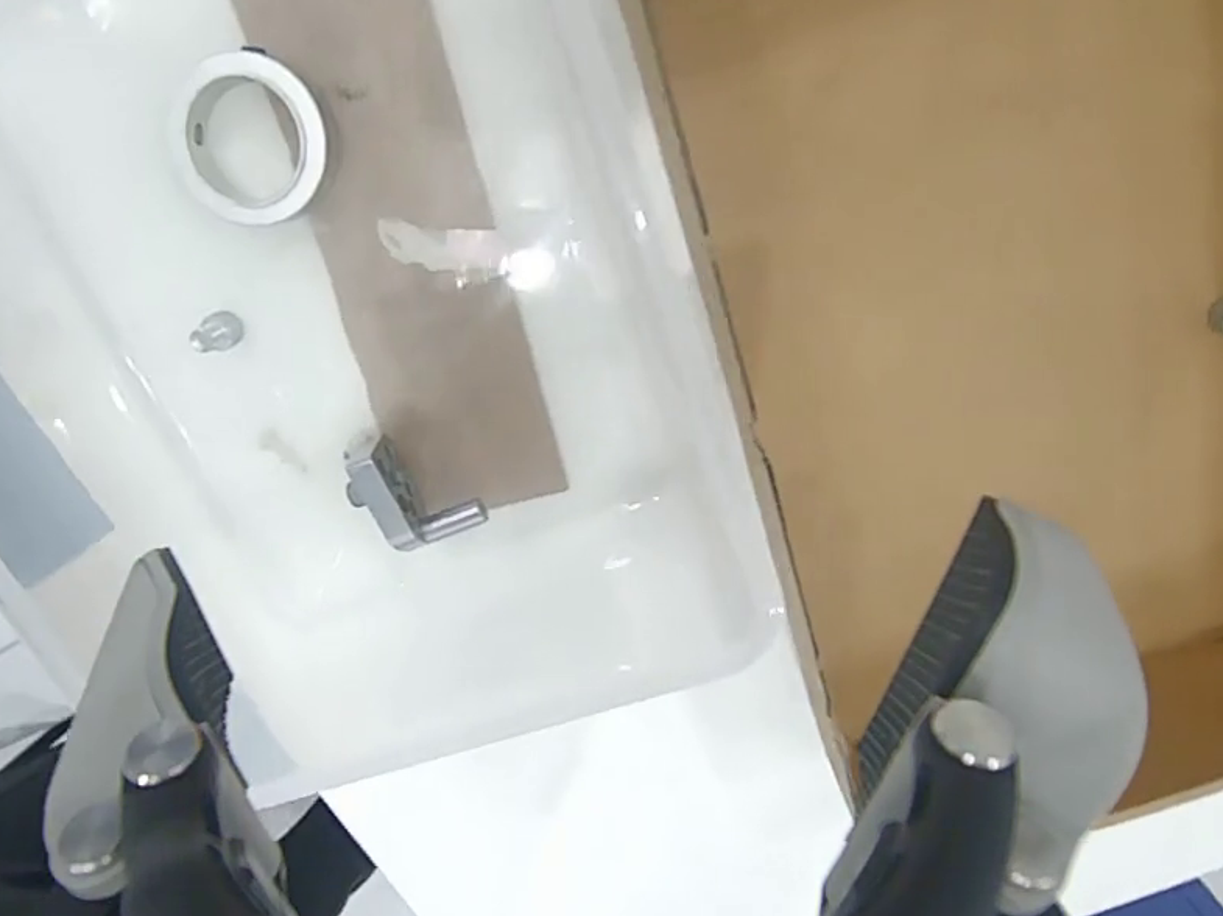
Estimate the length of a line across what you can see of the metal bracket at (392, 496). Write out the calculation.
Actual size: about 4.7 cm
Edges: (347, 466), (452, 535)
Apparent size = sqrt((452 - 347)^2 + (535 - 466)^2) = 126 px
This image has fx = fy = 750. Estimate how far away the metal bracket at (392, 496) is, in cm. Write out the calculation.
Depth = focal length * actual size / apparent size = 750 * 4.7 / 126 = 28.0 cm
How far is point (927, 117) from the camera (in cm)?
23.2
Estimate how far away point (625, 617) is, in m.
0.305
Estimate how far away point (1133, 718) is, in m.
0.084
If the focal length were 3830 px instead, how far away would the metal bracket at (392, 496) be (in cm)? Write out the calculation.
Depth = focal length * actual size / apparent size = 3830 * 4.7 / 126 = 142.9 cm
